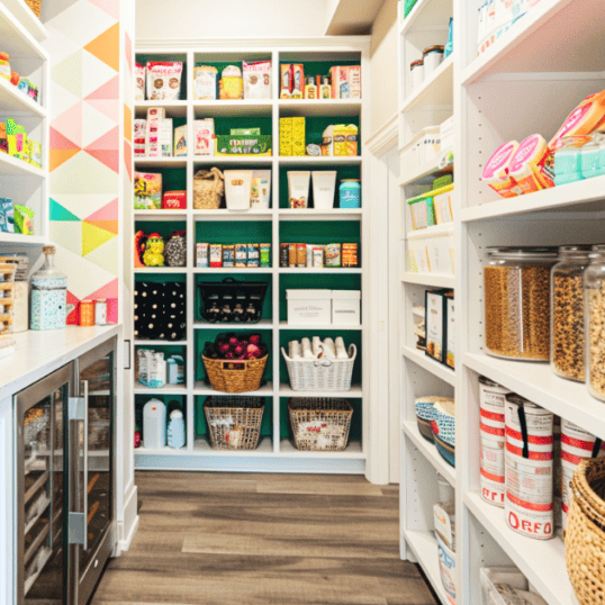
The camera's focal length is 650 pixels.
Estimate depth: the wicker basket @ 321,372.
[1] 25.0 m
[2] 12.6 m
[3] 3.2 m
[4] 6.4 m
3
Estimate depth: the point at 258,63.
[1] 14.8 m
[2] 1.5 m
[3] 6.9 m
[4] 3.3 m
4
Estimate depth: the point at 549,478.
[1] 0.9 m
[2] 1.3 m
2
